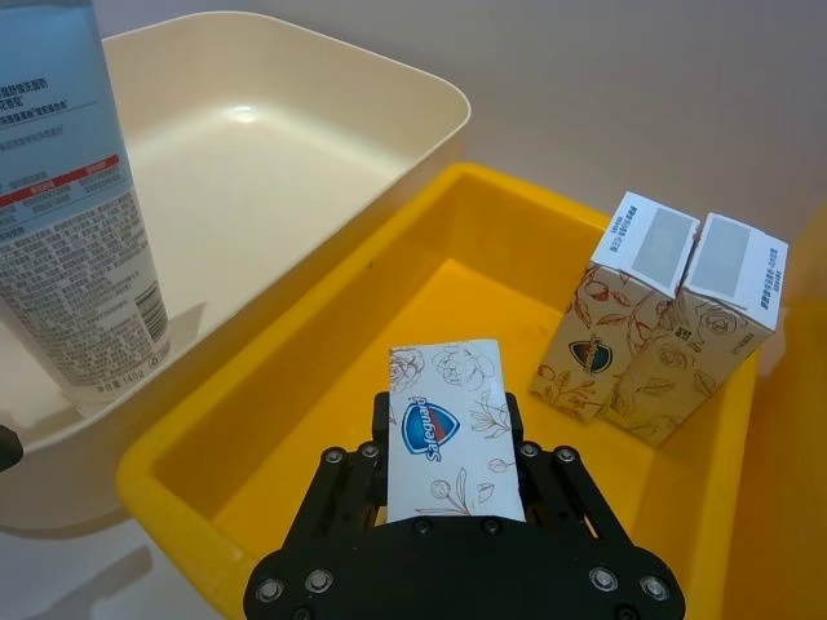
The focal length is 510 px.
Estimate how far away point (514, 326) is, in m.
0.307
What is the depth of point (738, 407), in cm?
20.0
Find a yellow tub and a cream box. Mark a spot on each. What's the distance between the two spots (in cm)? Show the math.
Yellow tub: at (427, 291), depth ~ 32.2 cm
Cream box: at (449, 456), depth ~ 14.2 cm
Offset in the image plane ~ 5.3 cm
Depth offset = 32.2 - 14.2 = 18.0 cm
Total distance = sqrt(offset in the image plane**2 + depth offset**2) = sqrt(5.3**2 + 18.0**2) = 18.8 cm
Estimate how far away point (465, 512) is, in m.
0.134
